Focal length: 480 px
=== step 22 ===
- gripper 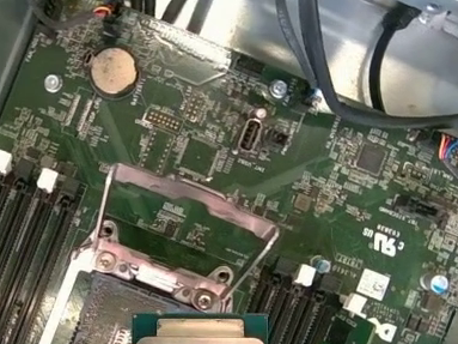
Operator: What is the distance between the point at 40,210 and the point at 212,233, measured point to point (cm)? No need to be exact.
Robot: roughly 8 cm
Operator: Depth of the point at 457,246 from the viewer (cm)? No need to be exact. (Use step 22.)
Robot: roughly 23 cm
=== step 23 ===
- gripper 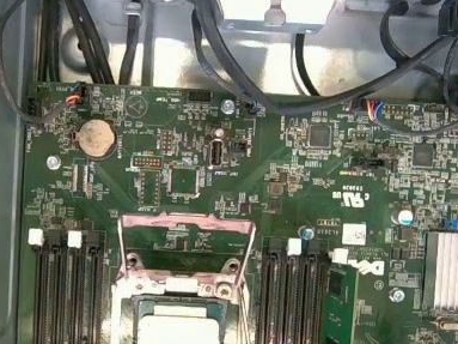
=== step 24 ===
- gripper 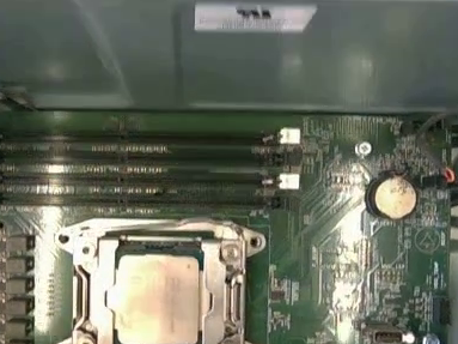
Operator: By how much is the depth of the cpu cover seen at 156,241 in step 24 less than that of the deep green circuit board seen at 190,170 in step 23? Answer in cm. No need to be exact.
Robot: 4 cm
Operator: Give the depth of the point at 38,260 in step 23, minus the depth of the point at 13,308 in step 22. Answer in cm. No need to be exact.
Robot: 5 cm
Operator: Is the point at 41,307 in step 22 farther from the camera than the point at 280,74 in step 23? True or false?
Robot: false
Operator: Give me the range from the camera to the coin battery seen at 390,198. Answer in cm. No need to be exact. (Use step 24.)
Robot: roughly 24 cm
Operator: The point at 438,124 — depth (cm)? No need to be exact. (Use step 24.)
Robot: roughly 24 cm
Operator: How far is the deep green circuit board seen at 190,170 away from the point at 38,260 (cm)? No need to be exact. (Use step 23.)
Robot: roughly 10 cm
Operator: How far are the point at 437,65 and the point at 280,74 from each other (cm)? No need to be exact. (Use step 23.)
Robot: roughly 9 cm
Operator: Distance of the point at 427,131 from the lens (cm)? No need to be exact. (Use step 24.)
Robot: roughly 25 cm
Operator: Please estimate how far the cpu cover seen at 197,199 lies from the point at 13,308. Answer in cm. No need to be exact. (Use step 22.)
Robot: roughly 10 cm
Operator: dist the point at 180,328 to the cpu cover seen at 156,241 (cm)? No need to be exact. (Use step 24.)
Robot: roughly 4 cm
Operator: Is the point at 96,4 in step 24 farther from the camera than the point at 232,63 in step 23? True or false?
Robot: false
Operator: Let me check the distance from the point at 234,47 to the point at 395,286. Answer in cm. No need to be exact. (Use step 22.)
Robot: roughly 14 cm
